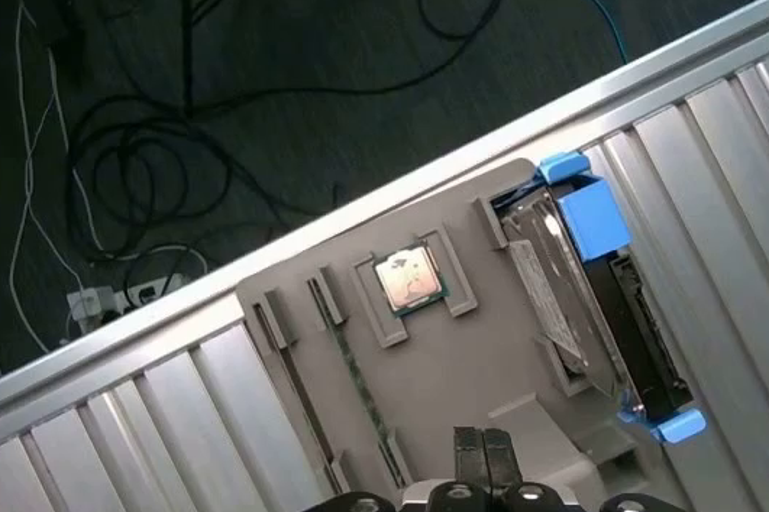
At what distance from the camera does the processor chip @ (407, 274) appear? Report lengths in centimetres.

35.2 cm.

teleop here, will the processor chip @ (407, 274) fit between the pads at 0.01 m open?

No.

